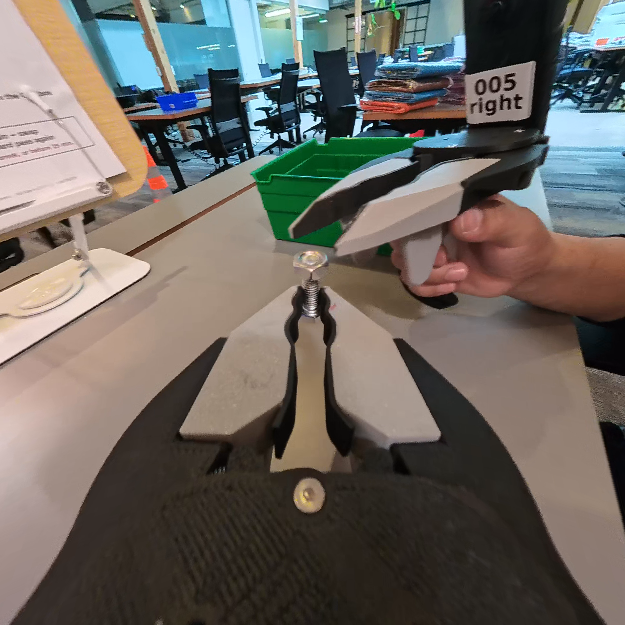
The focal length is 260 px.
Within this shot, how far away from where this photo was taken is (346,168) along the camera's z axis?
1.612ft

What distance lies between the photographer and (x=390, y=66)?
1366 mm

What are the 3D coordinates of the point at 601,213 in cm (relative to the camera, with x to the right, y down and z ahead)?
(208.4, -71.7, 189.0)

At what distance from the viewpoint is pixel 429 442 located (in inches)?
2.48

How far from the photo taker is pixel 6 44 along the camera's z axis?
0.233 meters

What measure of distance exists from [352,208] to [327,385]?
0.118m

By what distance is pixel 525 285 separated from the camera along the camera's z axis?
21.9 centimetres

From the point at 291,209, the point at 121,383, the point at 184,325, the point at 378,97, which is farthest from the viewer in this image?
the point at 378,97

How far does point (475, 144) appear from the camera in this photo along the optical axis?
0.154 metres

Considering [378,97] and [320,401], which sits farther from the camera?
[378,97]

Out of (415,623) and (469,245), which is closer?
(415,623)

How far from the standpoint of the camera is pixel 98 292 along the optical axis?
0.356m

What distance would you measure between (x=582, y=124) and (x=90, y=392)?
5881 mm

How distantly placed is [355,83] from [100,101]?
18.965 ft

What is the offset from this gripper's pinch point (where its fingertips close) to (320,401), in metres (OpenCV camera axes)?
(0.007, 0.088, 0.065)

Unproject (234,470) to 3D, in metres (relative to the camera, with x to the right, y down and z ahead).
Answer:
(-0.017, 0.034, 0.057)

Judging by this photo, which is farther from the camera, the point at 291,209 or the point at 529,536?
the point at 291,209

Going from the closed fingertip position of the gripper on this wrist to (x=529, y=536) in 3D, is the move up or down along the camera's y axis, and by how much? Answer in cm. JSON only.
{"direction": "down", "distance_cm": 5.5}

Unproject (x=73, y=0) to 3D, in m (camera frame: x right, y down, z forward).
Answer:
(-4.123, -5.382, 4.528)

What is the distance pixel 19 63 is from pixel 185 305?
26.0cm

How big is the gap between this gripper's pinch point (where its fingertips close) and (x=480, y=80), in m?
0.169

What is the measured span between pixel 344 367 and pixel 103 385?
0.270 m

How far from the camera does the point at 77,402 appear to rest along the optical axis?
0.776 feet

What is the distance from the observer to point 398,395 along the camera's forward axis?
2.92 inches

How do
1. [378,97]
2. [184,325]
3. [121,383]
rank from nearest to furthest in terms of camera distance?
[121,383]
[184,325]
[378,97]

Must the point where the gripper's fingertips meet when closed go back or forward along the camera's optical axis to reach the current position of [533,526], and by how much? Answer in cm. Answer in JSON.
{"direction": "back", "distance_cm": 10.3}

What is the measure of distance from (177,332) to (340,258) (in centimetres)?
22.7
